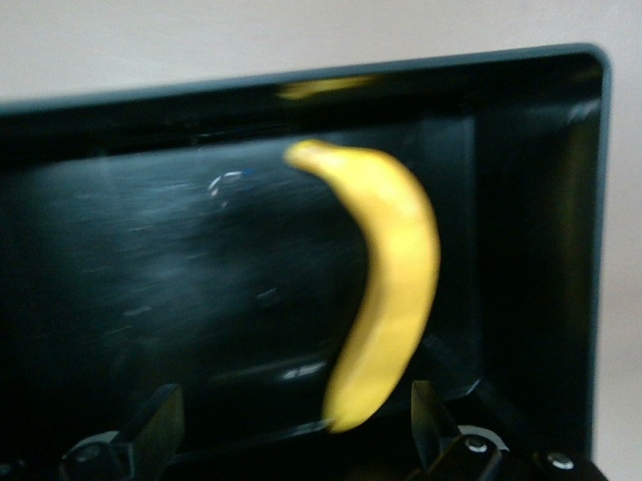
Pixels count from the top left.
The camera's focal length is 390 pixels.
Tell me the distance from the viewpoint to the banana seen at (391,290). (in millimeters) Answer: 231 mm from the camera.
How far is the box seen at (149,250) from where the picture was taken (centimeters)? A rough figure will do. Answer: The depth is 24 cm.
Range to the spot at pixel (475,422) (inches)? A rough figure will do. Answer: The depth is 11 in.
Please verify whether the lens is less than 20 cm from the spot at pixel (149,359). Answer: no
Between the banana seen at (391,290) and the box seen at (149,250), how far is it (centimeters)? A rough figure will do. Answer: Around 15 cm, point to point.
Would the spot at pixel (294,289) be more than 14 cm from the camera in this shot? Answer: yes
